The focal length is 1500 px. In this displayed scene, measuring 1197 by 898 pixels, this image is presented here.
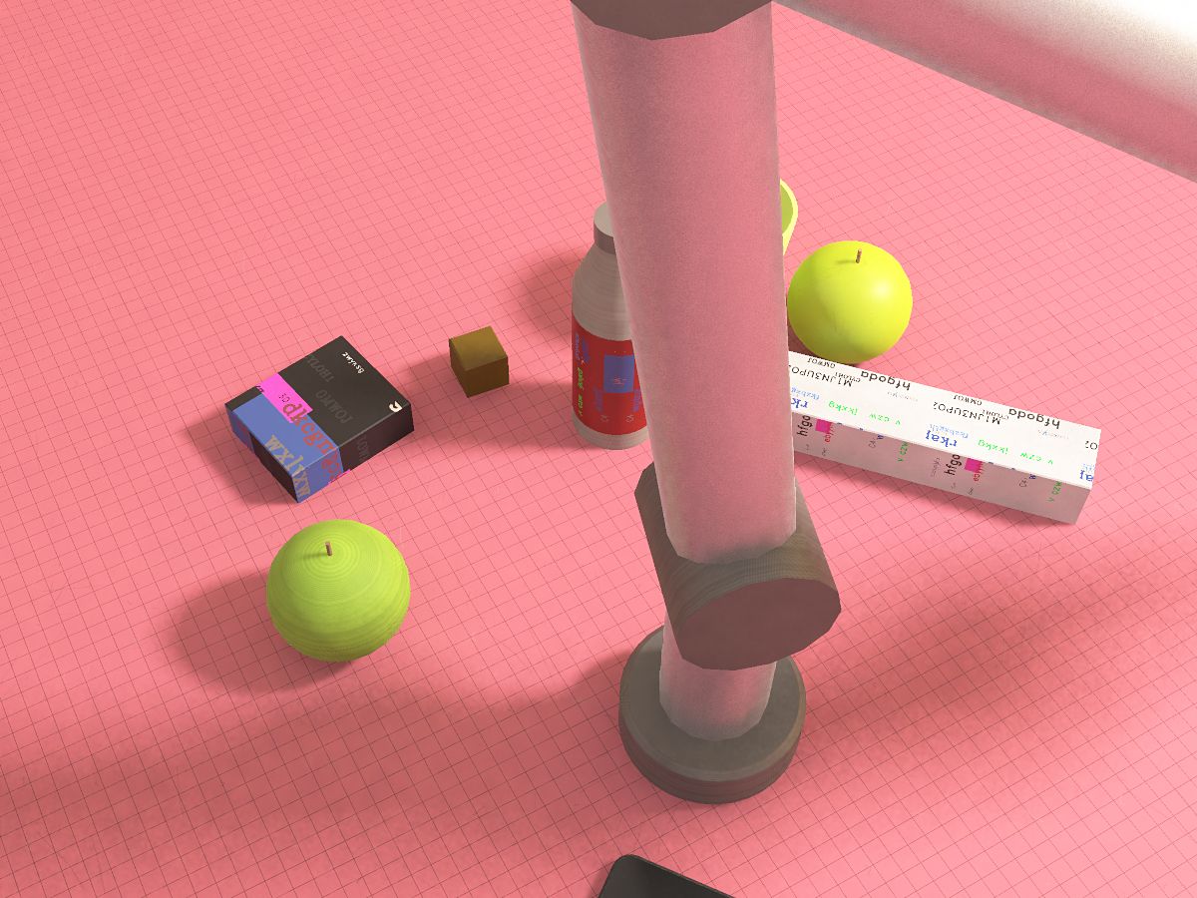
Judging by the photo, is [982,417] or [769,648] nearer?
[769,648]

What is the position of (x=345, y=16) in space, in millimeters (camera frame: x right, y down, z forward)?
(-197, -336, 1165)

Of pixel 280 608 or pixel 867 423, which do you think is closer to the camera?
pixel 280 608

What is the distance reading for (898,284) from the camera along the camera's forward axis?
2.985 feet

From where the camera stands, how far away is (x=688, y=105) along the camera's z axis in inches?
16.62

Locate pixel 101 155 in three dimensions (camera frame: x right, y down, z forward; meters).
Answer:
(-0.353, -0.209, 1.064)

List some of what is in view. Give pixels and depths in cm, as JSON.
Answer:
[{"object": "block", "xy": [479, 361], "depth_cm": 91.3}]

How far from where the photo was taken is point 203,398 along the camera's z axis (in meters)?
0.930

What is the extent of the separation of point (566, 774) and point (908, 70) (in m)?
0.629

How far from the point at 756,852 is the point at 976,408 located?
29.8 centimetres

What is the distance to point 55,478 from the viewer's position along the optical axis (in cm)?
89.1

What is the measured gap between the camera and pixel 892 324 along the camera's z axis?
910 mm

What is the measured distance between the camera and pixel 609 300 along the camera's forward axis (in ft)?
2.662

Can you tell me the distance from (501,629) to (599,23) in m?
0.501

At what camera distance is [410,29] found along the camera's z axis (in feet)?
3.792

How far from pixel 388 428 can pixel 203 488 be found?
0.114 meters

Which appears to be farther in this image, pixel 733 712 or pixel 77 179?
pixel 77 179

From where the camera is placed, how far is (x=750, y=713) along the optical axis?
742 millimetres
